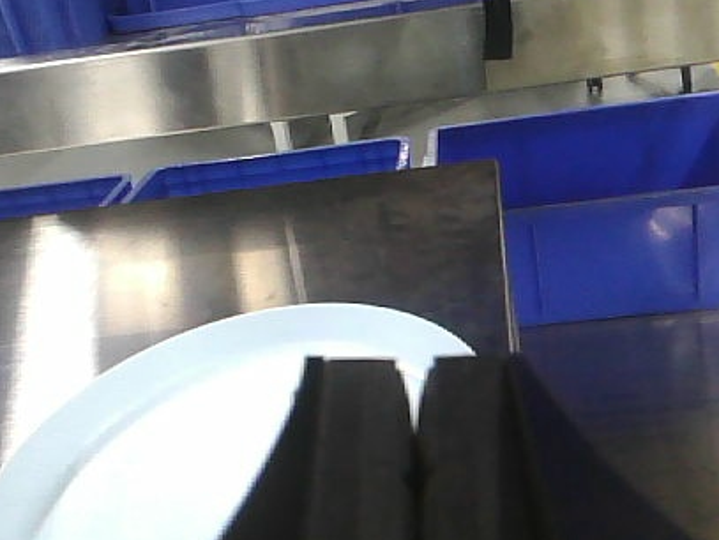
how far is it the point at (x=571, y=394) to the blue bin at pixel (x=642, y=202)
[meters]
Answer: 0.248 m
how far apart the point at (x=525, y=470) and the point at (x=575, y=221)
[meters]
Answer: About 1.018 m.
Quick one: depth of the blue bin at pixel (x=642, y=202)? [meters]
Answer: It's roughly 1.056 m from the lens.
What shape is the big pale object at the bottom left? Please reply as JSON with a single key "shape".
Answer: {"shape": "round"}
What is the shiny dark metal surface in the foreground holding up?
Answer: A pale round plate-like object is resting on the shiny metal surface.
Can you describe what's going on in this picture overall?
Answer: A dark gripper reaches in from the bottom of the view, over a pale, round, plate-like object on a shiny metal surface. Behind it are several blue plastic bins and a long metal ledge, with more blue plastic above the ledge.
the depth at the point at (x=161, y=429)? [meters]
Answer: I'd estimate 0.369 m.
